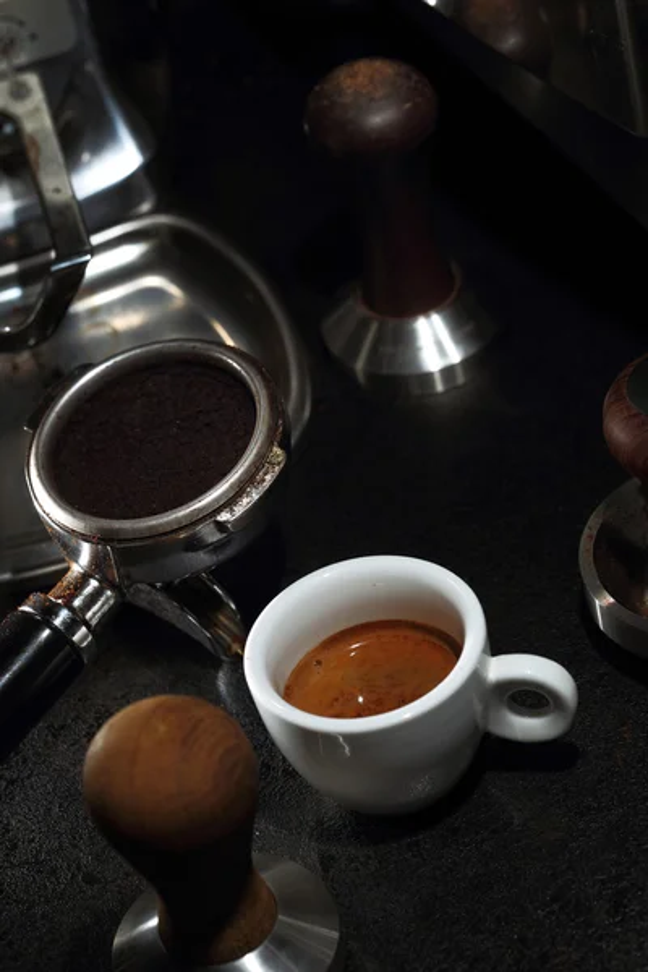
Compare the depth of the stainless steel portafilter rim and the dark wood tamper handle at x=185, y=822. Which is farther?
The stainless steel portafilter rim

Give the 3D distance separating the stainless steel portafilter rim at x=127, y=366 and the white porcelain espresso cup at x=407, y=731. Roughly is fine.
Approx. 16 cm

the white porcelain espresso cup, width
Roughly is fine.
Approx. 8 cm

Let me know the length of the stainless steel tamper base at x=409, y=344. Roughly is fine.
Approx. 5 cm

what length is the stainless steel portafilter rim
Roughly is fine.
Approx. 7 cm

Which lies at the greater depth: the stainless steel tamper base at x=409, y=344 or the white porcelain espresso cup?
The stainless steel tamper base

